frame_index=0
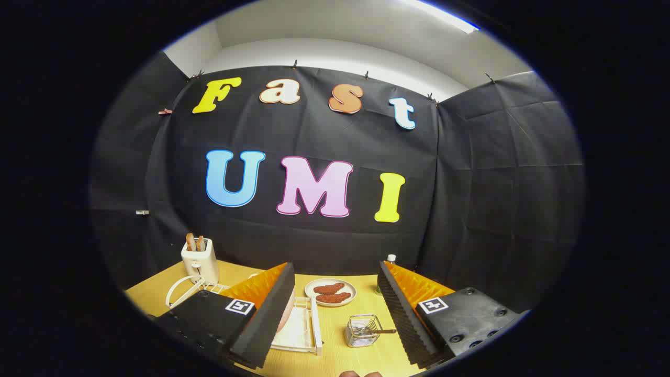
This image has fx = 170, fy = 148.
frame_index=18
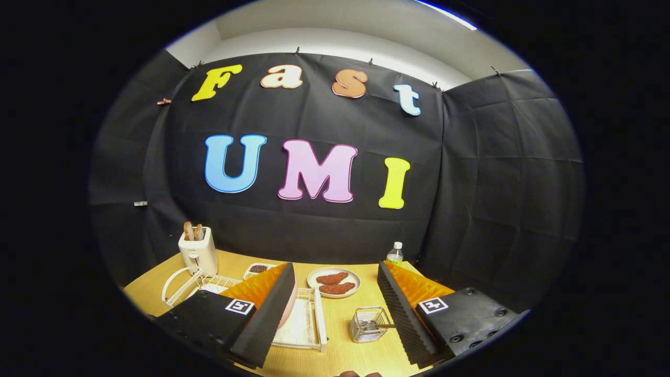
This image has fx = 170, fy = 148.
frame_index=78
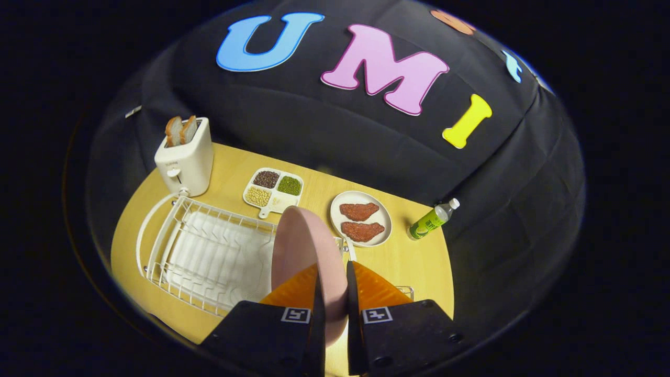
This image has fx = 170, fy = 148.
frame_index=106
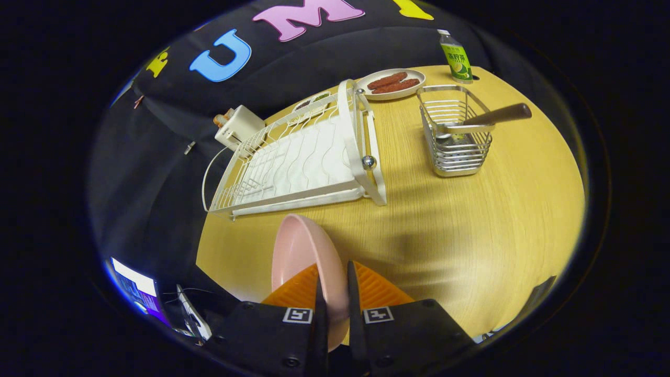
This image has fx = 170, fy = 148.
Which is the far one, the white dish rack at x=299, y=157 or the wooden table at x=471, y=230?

white dish rack

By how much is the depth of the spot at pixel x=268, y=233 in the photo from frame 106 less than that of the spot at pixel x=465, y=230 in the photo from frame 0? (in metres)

0.441

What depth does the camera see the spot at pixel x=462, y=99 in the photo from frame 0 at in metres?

0.777

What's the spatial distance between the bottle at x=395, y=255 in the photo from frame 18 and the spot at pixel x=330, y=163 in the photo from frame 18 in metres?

0.522

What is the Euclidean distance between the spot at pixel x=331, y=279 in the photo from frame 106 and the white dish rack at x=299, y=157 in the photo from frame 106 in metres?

0.324

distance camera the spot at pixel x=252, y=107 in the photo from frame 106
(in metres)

0.637

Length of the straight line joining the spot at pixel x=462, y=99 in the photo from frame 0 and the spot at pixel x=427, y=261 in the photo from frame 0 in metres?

1.313

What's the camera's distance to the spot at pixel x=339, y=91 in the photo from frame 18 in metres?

0.745

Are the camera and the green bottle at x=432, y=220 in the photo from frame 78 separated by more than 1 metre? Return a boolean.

false

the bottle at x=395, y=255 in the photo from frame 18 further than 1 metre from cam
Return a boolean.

false

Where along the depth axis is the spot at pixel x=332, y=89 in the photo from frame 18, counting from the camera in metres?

0.730

